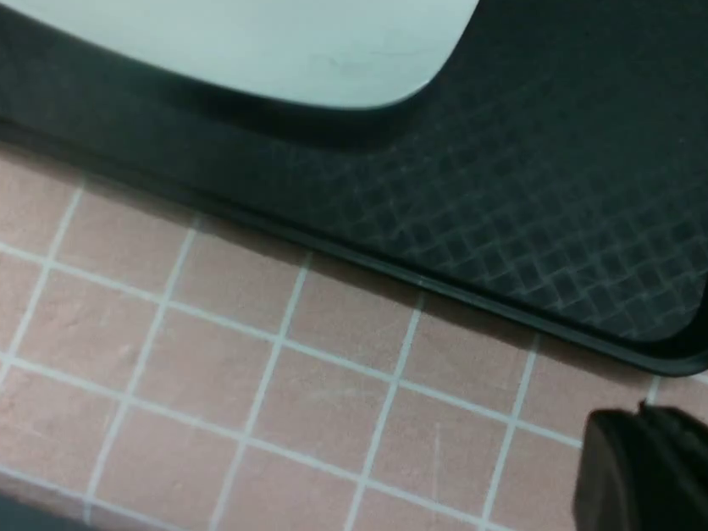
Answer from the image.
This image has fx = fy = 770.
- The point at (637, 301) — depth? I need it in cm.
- Somewhere near 32.0 centimetres.
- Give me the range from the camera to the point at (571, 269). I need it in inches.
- 12.7 inches.
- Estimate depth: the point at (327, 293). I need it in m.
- Depth: 0.319 metres.
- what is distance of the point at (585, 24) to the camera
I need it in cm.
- About 34.2 centimetres.
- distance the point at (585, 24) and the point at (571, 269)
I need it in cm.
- It comes to 11.1 centimetres.
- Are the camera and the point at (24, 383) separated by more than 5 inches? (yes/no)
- Yes
